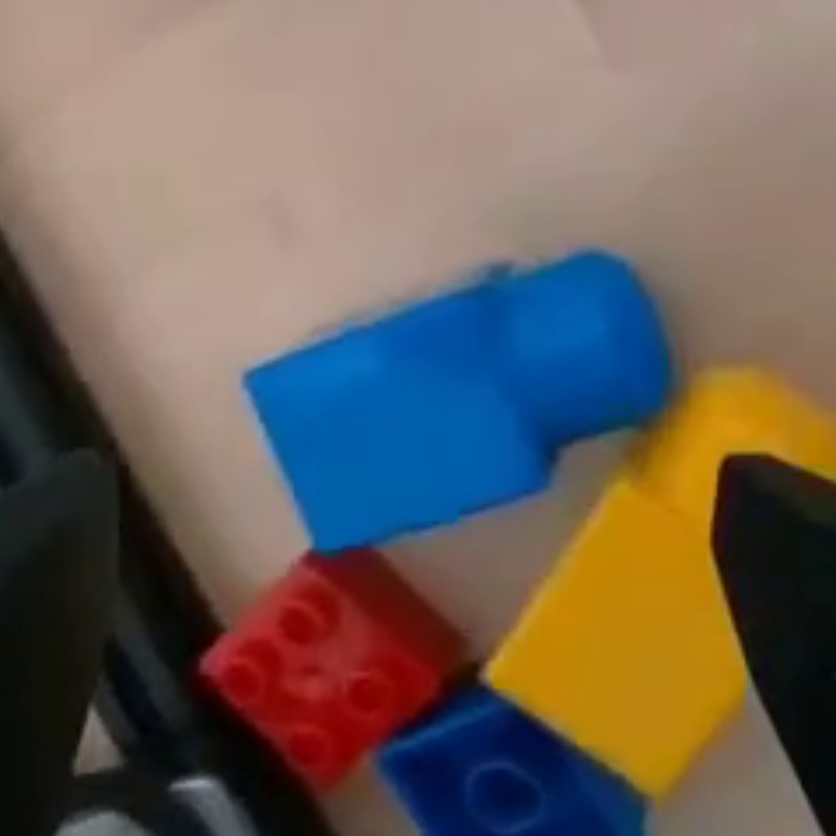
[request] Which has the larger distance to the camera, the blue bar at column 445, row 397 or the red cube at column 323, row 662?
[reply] red cube
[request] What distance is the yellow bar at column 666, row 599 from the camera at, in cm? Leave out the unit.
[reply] 16.1
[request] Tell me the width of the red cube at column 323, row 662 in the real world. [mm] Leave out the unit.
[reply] 36
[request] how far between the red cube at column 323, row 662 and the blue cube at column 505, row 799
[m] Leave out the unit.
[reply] 0.036
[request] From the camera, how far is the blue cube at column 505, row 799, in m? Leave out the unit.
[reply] 0.180
